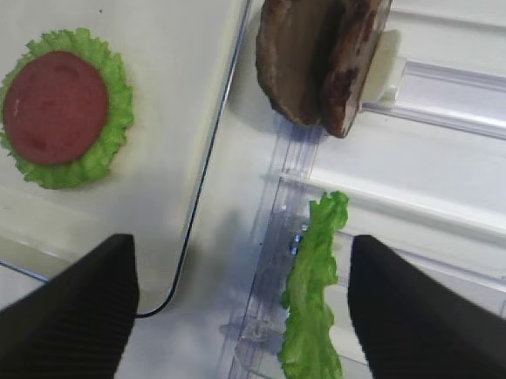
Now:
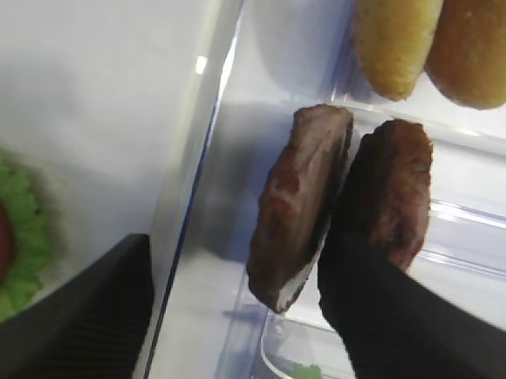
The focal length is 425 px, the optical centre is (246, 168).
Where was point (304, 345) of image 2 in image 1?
hidden
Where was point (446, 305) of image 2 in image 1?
on the gripper
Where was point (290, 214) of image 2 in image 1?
[279, 7]
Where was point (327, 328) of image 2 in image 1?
[348, 186]
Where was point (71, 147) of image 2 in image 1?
[151, 49]
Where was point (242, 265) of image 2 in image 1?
[276, 135]
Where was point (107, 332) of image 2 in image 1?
on the gripper
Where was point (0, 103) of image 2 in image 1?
[106, 22]
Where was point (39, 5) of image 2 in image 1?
out of view
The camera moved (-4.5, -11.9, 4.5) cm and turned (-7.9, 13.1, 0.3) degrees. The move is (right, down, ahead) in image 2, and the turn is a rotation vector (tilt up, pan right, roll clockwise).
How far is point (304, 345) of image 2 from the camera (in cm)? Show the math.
In image 1: hidden, so can't triangulate
Estimated depth ≈ 24.6 cm
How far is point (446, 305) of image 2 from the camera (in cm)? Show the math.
In image 1: it moves with the camera, so can't triangulate
Estimated depth ≈ 8.1 cm
